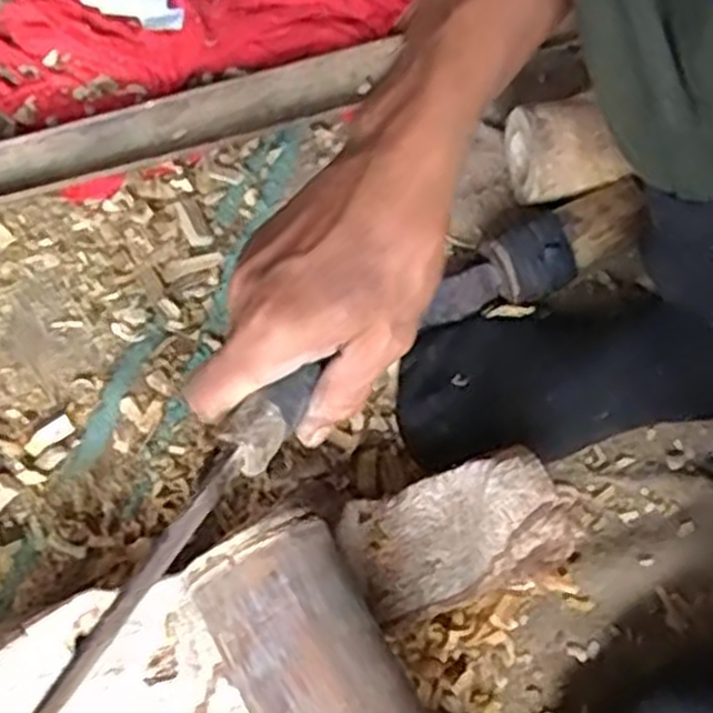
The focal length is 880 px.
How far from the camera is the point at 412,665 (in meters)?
0.493

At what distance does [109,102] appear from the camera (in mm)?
652

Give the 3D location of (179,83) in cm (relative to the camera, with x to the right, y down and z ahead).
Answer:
(-13.2, -20.0, 66.0)

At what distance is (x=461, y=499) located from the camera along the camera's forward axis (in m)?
0.493

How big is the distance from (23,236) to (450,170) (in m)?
0.355

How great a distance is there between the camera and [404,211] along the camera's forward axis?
37.0 cm

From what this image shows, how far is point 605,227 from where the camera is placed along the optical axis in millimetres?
603

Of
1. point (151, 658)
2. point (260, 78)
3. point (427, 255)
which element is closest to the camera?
point (427, 255)

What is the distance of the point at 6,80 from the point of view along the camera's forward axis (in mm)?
658

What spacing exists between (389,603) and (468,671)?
0.071m

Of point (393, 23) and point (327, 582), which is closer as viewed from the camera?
point (327, 582)

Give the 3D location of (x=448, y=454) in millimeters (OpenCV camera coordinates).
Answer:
(53, 58, 517)

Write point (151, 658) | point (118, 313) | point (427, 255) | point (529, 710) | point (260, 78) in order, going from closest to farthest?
point (427, 255) < point (151, 658) < point (529, 710) < point (118, 313) < point (260, 78)

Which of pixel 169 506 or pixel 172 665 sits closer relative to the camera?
pixel 172 665

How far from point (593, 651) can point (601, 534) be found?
7.1 cm

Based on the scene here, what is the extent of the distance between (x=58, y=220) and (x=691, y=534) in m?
0.463

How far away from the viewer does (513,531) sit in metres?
0.472

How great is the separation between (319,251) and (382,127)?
0.062m

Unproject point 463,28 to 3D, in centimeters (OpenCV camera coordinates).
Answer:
(4.4, -13.5, 38.2)

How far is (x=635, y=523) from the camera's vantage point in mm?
545

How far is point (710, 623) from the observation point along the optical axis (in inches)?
20.55

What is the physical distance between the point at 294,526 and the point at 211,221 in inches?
11.28
